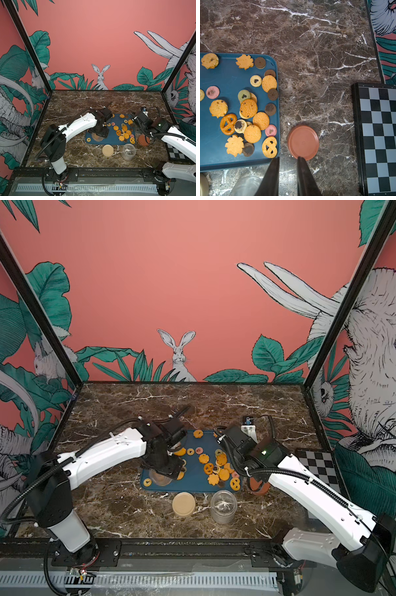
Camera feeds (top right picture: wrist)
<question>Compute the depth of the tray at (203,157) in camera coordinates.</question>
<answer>25.8 cm</answer>
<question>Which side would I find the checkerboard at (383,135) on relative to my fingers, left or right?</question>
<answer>right</answer>
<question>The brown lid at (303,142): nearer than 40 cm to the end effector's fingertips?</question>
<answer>yes</answer>
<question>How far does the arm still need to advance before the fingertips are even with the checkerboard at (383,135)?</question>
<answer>16.8 cm</answer>
